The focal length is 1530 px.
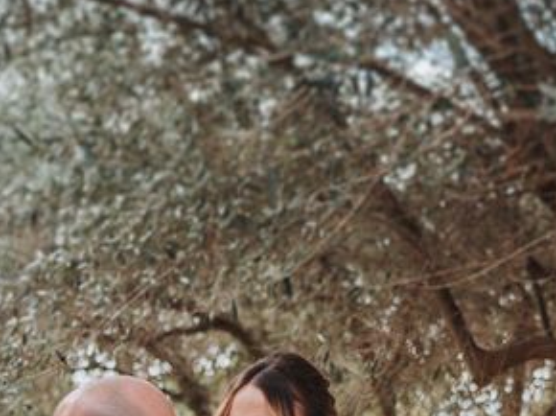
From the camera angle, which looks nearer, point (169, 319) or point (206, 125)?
point (206, 125)

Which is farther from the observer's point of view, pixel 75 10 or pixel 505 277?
pixel 505 277

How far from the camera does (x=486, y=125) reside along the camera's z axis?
3.16 metres

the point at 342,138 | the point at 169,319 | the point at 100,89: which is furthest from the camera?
the point at 169,319

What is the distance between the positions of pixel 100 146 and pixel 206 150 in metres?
0.57

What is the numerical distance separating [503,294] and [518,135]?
4.78ft

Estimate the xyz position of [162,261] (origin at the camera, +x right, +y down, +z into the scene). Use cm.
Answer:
(-29, 14, 392)

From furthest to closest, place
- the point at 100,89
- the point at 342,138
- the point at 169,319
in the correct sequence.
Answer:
the point at 169,319 → the point at 100,89 → the point at 342,138

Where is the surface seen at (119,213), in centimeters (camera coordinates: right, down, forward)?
(-41, 1, 401)

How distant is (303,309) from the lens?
4255mm

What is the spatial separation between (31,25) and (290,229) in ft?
2.64

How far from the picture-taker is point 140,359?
483 cm

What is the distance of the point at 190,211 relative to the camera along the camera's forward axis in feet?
12.5

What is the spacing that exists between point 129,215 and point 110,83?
35cm

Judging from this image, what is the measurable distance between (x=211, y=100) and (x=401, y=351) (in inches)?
44.9

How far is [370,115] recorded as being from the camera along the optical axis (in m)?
3.19

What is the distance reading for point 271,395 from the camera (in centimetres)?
339

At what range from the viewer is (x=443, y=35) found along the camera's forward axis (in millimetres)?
2685

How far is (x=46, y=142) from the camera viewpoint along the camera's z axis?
4492 millimetres

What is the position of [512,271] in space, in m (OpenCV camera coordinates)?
(0.67, 0.18, 4.32)

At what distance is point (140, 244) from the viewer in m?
3.89

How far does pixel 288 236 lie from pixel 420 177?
0.44m

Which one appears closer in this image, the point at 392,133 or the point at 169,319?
the point at 392,133
